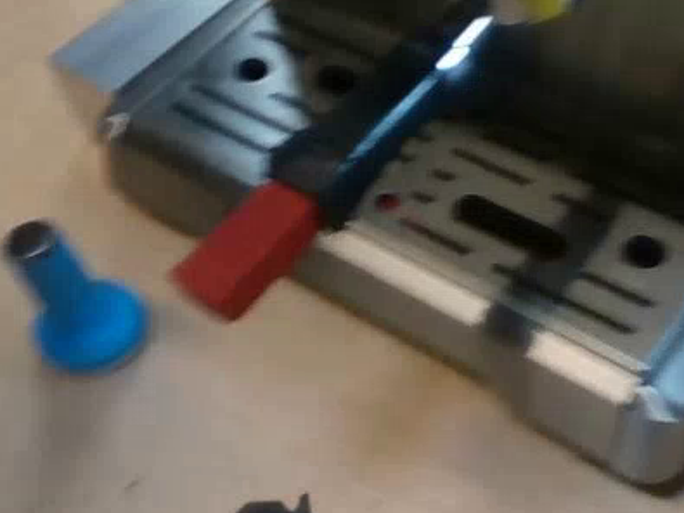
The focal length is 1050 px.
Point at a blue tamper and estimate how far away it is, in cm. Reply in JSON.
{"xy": [78, 309], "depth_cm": 46.8}
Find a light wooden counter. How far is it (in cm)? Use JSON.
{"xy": [451, 491], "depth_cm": 44.1}
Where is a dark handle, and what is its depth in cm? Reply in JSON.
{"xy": [381, 118], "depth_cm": 34.8}
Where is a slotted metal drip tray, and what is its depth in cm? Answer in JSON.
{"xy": [503, 231], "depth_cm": 45.9}
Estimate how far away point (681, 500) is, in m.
0.432
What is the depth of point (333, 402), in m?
0.472
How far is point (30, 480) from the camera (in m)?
0.458
